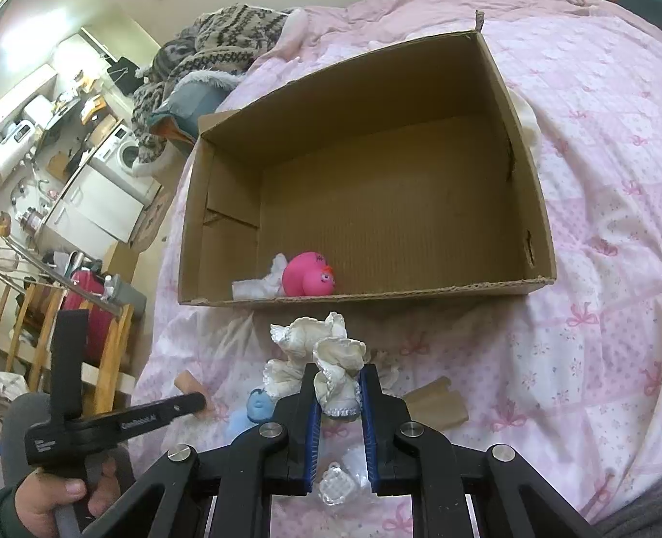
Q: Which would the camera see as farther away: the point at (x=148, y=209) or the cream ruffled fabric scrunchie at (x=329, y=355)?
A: the point at (x=148, y=209)
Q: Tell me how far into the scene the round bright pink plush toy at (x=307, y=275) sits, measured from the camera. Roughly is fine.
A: 25 cm
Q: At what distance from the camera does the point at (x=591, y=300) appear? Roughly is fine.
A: 15 cm
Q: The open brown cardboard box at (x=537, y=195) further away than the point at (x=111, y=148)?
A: no
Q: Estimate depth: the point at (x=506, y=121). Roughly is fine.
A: 15 cm
